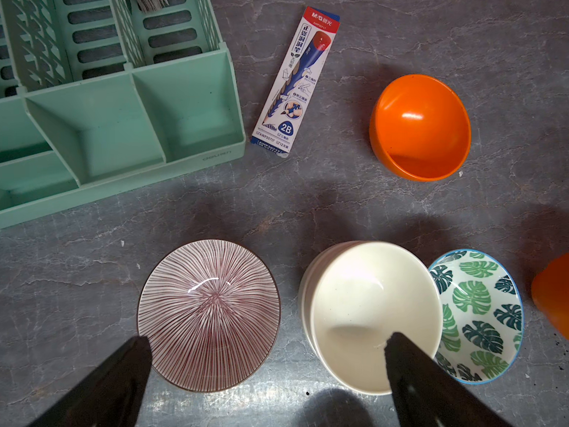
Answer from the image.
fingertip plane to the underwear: Not in view
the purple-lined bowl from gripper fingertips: 16.2 centimetres
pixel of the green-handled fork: Green-handled fork not found
